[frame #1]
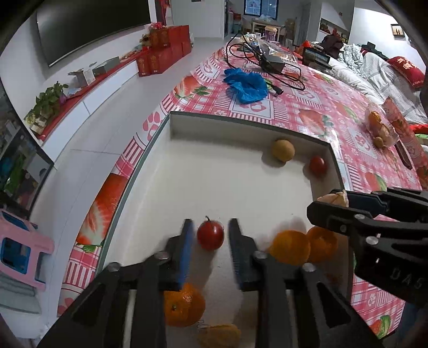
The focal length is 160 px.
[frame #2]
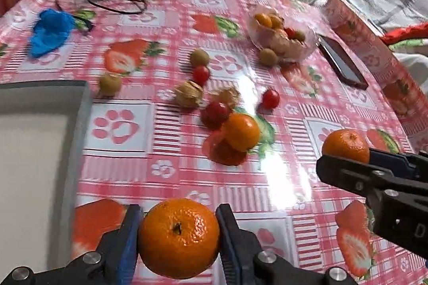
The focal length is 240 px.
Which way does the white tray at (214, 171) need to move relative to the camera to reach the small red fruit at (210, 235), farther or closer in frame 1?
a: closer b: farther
a
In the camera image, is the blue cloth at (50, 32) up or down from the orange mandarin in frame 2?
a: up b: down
a
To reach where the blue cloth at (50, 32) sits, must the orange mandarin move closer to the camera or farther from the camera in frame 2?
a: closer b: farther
b
